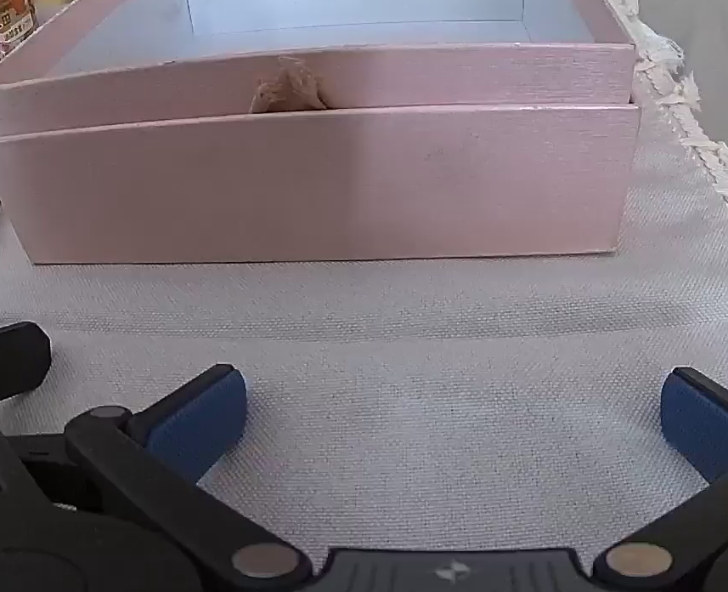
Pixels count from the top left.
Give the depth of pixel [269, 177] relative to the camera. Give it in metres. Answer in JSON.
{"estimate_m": 0.171}
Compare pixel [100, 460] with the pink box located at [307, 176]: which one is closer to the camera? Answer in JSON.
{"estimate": "pixel [100, 460]"}
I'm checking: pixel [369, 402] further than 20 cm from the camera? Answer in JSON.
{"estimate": false}
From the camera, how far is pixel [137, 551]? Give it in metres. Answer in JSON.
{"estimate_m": 0.059}
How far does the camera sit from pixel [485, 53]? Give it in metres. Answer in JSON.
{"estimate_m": 0.144}
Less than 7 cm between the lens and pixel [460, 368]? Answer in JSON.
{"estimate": false}
